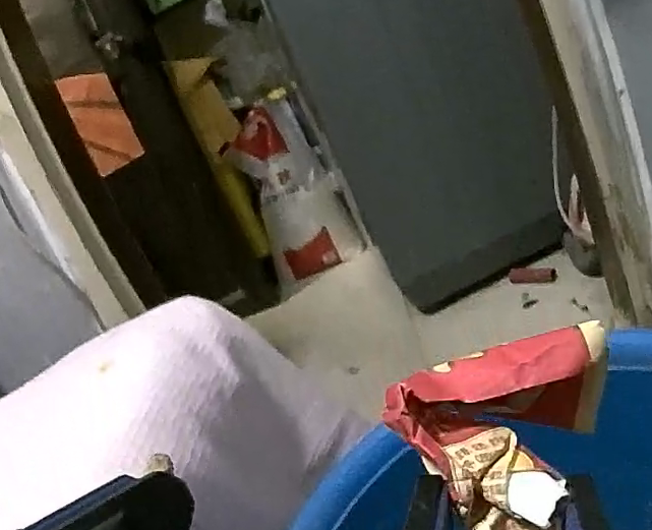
Q: Is point (301, 418) in excess of 200 millimetres from the lens?
A: Yes.
Q: How far does point (310, 514) lie from the point of view of this shot? Tell me briefly.
A: The range from the camera to point (310, 514) is 312 millimetres.
Q: Give the depth of point (308, 488) relative to the camera. Tell me briefly.
A: The photo places point (308, 488) at a depth of 375 millimetres.
Q: How far is point (128, 194) beyond point (373, 63) as seen from the camera? Use a full sentence.
A: With point (373, 63) set to zero depth, point (128, 194) sits at 532 millimetres.
Q: what's the real distance point (310, 514) to point (260, 36)
Tell me briefly.
A: The distance from point (310, 514) to point (260, 36) is 1549 millimetres.
